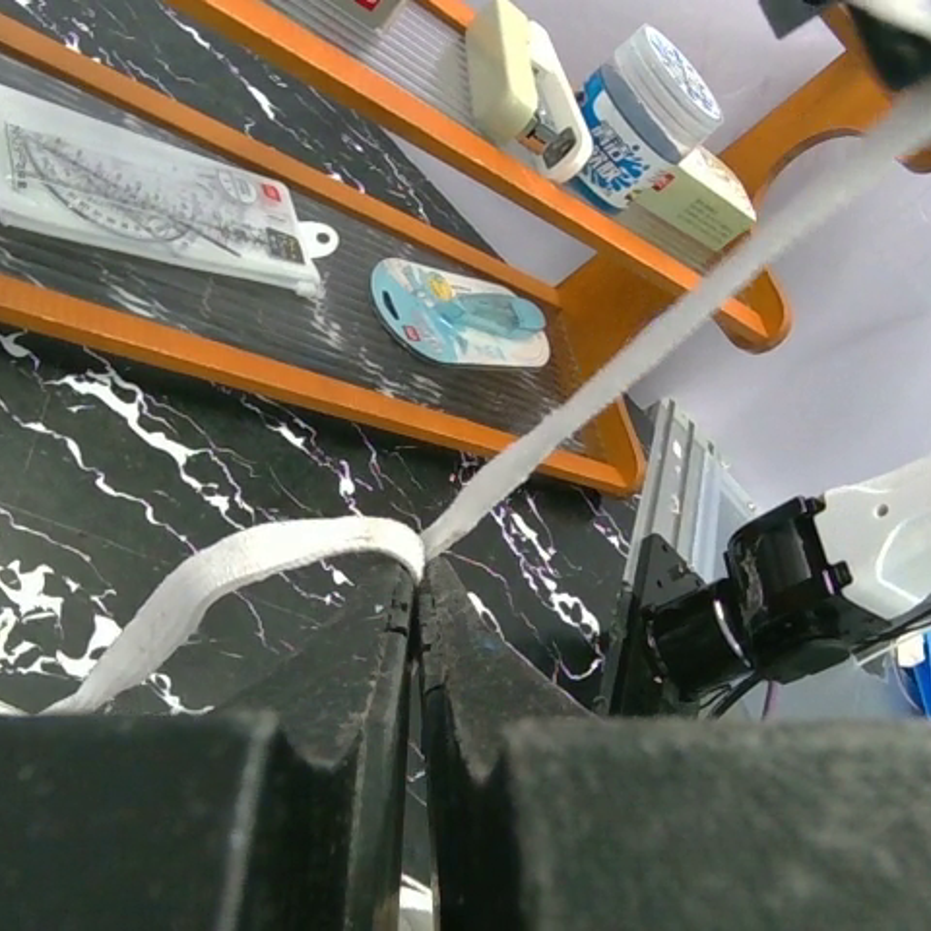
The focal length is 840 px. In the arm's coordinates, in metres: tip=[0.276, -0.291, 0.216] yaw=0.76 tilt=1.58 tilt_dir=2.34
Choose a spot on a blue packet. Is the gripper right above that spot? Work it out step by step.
Blue packet: pixel (458, 309)
Spot straight below the gripper: (15, 841)
Error right in the image ~ 0.163 m
Error up in the image ~ 0.359 m
Image right, in the arm's axes = (cos(yaw), sin(yaw)) = (cos(0.76), sin(0.76)) = (0.725, 0.689)
Image up, in the arm's axes = (-sin(yaw), cos(yaw)) = (-0.689, 0.725)
Move = error right * image right + error up * image up = 0.163 * (0.725, 0.689) + 0.359 * (-0.689, 0.725) = (-0.129, 0.373) m
Goal = tip + move = (0.276, -0.291) + (-0.129, 0.373) = (0.147, 0.082) m
Distance to move = sqrt((-0.129)**2 + 0.373**2) = 0.395 m
Lined up (within 0.02 m)? 0.395 >= 0.02, so no
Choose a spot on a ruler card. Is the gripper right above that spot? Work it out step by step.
Ruler card: pixel (144, 187)
Spot straight below the gripper: (15, 841)
Error right in the image ~ -0.042 m, after correcting for the viewing angle (in raw pixels, the point is right of the landing spot)
Error up in the image ~ 0.295 m
Image right, in the arm's axes = (cos(yaw), sin(yaw)) = (cos(0.76), sin(0.76)) = (0.725, 0.689)
Image up, in the arm's axes = (-sin(yaw), cos(yaw)) = (-0.689, 0.725)
Move = error right * image right + error up * image up = -0.042 * (0.725, 0.689) + 0.295 * (-0.689, 0.725) = (-0.234, 0.185) m
Goal = tip + move = (0.276, -0.291) + (-0.234, 0.185) = (0.042, -0.106) m
Distance to move = sqrt((-0.234)**2 + 0.185**2) = 0.298 m
Lined up (within 0.02 m)? 0.298 >= 0.02, so no
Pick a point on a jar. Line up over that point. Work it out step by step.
Jar: pixel (646, 97)
Spot straight below the gripper: (15, 841)
Error right in the image ~ 0.126 m
Error up in the image ~ 0.318 m
Image right, in the arm's axes = (cos(yaw), sin(yaw)) = (cos(0.76), sin(0.76)) = (0.725, 0.689)
Image up, in the arm's axes = (-sin(yaw), cos(yaw)) = (-0.689, 0.725)
Move = error right * image right + error up * image up = 0.126 * (0.725, 0.689) + 0.318 * (-0.689, 0.725) = (-0.128, 0.317) m
Goal = tip + move = (0.276, -0.291) + (-0.128, 0.317) = (0.148, 0.026) m
Distance to move = sqrt((-0.128)**2 + 0.317**2) = 0.342 m
Lined up to begin with (within 0.02 m)? 0.342 >= 0.02, so no
